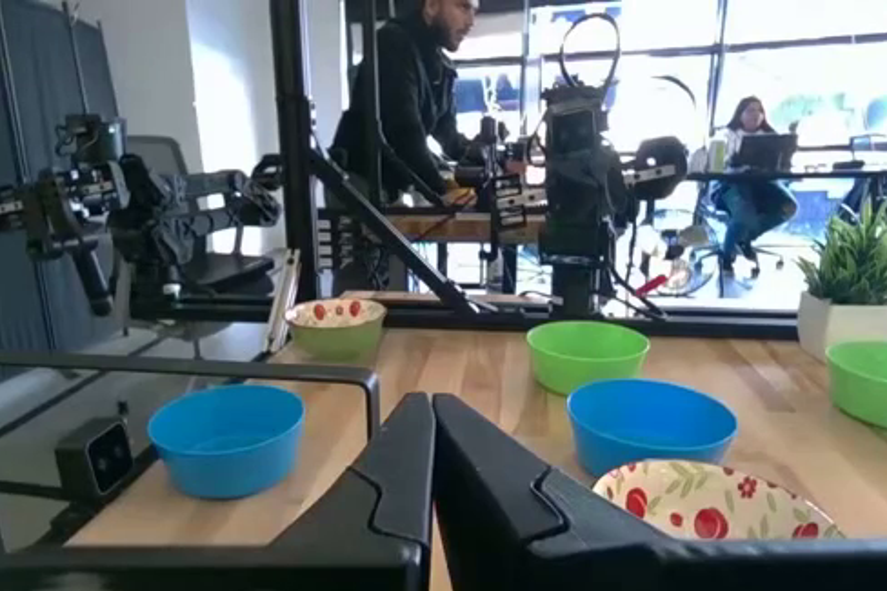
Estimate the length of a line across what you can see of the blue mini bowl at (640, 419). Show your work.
Real span ≈ 11.9 cm
Edges: (575, 431), (730, 414)
Span in the image = √((730 - 575)² + (431 - 414)²) = 156 px
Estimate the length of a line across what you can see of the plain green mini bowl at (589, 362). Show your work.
Real span ≈ 10.4 cm
Edges: (531, 358), (644, 358)
Span in the image = 644 - 531 = 113 px
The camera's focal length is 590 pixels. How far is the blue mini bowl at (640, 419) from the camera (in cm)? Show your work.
Distance from the camera = focal length · real span / span in the image = 590 · 11.9 / 156 = 45.0 cm
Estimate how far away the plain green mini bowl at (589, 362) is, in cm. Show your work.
Distance from the camera = focal length · real span / span in the image = 590 · 10.4 / 113 = 54.3 cm
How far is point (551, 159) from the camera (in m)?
0.602
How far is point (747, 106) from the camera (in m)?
4.005
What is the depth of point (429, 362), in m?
0.675
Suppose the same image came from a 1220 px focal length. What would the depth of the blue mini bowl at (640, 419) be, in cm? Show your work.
Distance from the camera = focal length · real span / span in the image = 1220 · 11.9 / 156 = 93.1 cm
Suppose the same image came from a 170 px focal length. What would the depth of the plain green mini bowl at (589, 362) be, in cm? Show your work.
Distance from the camera = focal length · real span / span in the image = 170 · 10.4 / 113 = 15.6 cm
